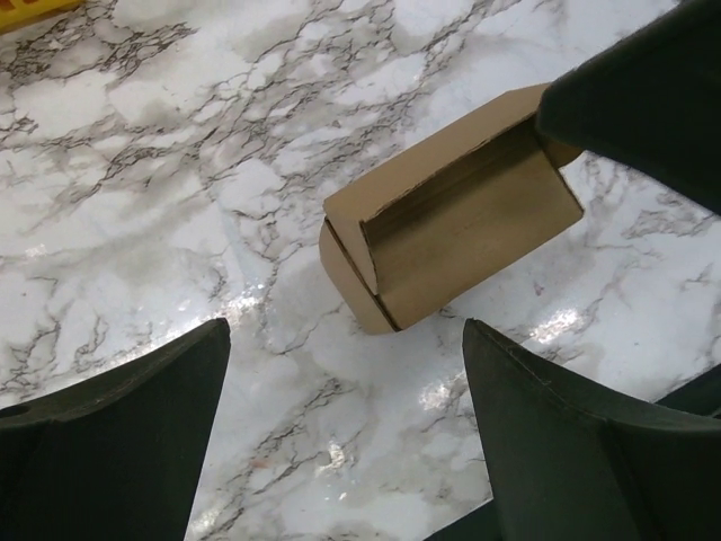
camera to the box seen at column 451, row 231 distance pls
about 19.9 cm
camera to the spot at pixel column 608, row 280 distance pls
about 31.8 cm
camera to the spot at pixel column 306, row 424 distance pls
about 28.1 cm
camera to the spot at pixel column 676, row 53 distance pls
about 8.5 cm
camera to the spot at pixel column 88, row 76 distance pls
about 29.3 cm
